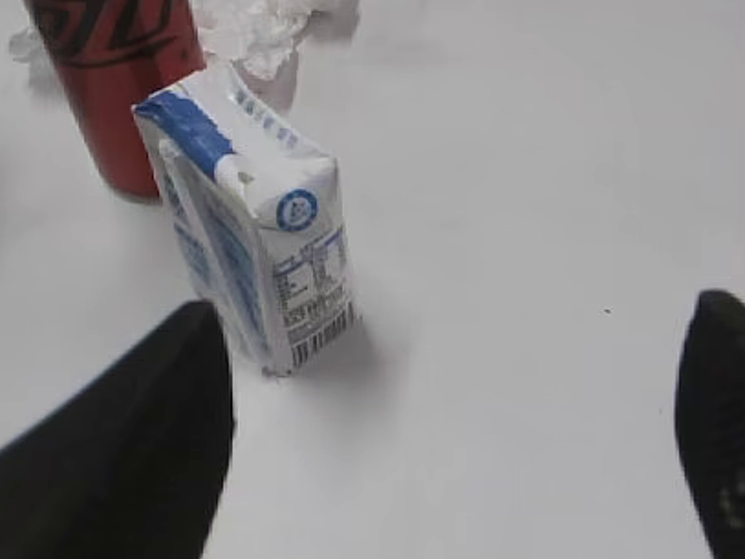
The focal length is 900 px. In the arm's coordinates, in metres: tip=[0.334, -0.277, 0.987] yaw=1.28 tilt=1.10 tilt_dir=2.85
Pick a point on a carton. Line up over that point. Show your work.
Carton: at (249, 219)
Where the gripper would land: below the picture
Offset right in the picture ≈ -0.060 m
Offset up in the picture ≈ 0.102 m
Picture right, in the arm's axes = (cos(yaw), sin(yaw)) = (cos(1.28), sin(1.28)) = (0.287, 0.958)
Picture up, in the arm's axes = (-sin(yaw), cos(yaw)) = (-0.958, 0.287)
Move = offset right * picture right + offset up * picture up = -0.060 * (0.287, 0.958) + 0.102 * (-0.958, 0.287) = (-0.115, -0.028) m
Target = tip + move = (0.334, -0.277) + (-0.115, -0.028) = (0.219, -0.305) m
Length of the move = sqrt((-0.115)^2 + (-0.028)^2) = 0.118 m
Lined up before moving (within 0.02 m)? 0.118 >= 0.02, so no
